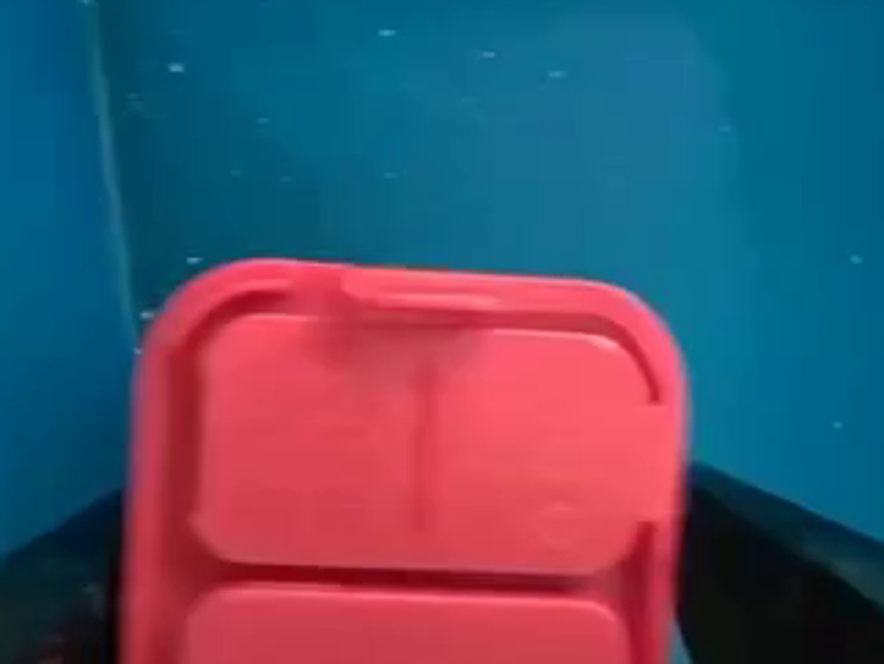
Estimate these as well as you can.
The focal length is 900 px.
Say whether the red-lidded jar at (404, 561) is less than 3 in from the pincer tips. Yes
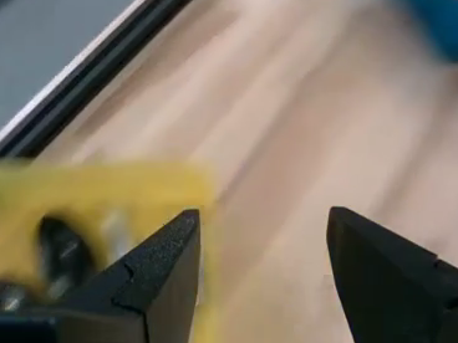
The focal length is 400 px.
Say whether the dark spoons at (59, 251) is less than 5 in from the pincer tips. No
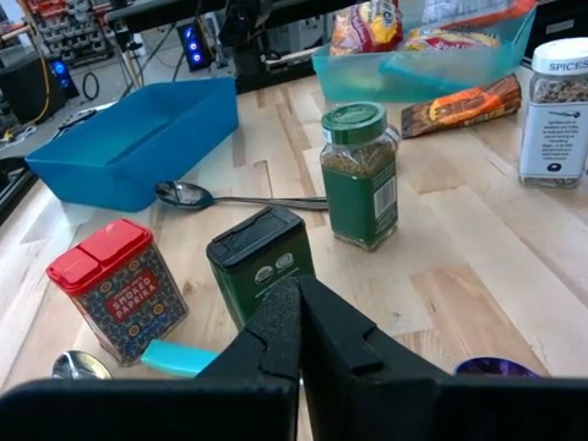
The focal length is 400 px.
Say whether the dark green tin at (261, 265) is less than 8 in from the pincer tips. Yes
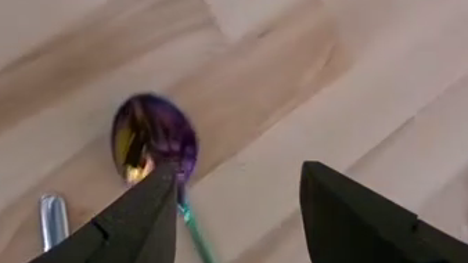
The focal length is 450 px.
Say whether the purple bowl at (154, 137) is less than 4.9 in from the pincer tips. Yes
